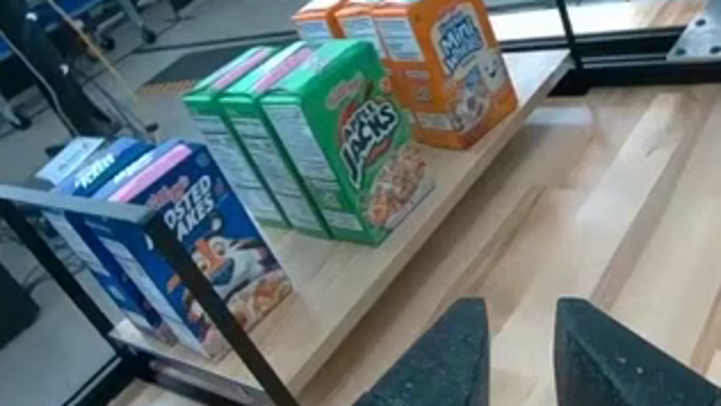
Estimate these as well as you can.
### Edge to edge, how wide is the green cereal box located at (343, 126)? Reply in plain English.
About 7.9 centimetres.

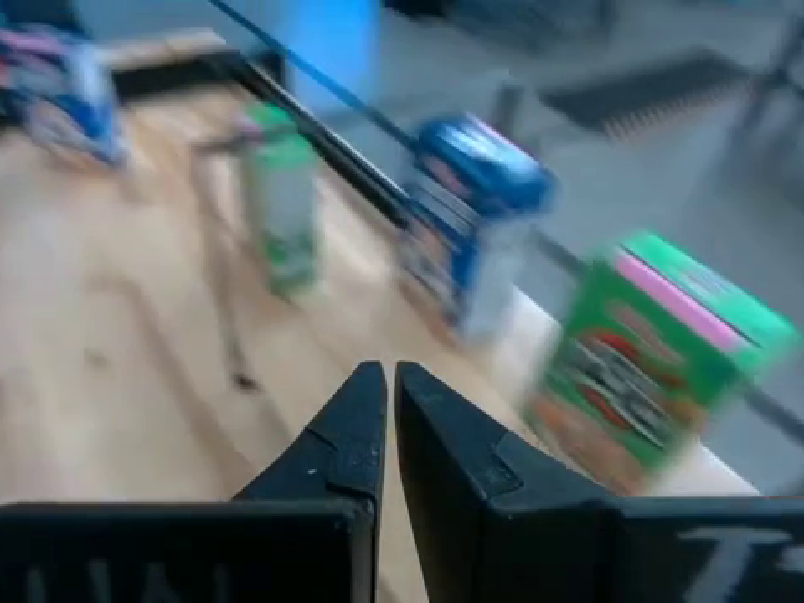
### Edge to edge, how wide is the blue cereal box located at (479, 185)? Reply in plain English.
About 7.5 centimetres.

